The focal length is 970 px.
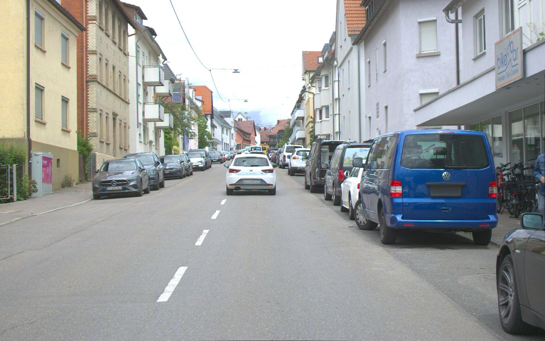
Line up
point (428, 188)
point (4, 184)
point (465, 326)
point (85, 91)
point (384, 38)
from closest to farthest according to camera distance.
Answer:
point (465, 326) → point (428, 188) → point (4, 184) → point (85, 91) → point (384, 38)

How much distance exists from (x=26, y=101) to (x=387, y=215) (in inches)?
887

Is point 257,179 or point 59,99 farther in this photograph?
point 59,99

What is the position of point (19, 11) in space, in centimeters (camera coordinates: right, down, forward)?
(-940, -577, 3637)

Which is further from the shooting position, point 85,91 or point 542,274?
point 85,91

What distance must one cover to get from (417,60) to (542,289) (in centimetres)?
3370

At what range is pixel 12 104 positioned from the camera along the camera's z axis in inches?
1428

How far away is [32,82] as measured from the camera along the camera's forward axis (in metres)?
36.3

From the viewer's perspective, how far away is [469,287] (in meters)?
11.3

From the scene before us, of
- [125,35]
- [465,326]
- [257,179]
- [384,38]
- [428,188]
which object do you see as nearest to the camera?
[465,326]

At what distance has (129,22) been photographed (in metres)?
62.3

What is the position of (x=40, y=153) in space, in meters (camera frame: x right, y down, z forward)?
(-8.68, -0.52, 36.64)

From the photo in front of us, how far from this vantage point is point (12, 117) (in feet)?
119

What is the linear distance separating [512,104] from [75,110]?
85.9 ft

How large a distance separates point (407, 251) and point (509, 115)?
11.4 meters

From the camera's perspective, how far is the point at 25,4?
36383 mm

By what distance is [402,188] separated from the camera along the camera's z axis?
628 inches

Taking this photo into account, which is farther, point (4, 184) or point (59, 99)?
point (59, 99)

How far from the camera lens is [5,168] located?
34952mm

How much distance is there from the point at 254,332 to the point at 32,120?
29.6 metres

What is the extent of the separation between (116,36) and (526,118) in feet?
116

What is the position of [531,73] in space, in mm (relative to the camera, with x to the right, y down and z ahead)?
(4848, -1734, 18081)

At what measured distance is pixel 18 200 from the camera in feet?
115
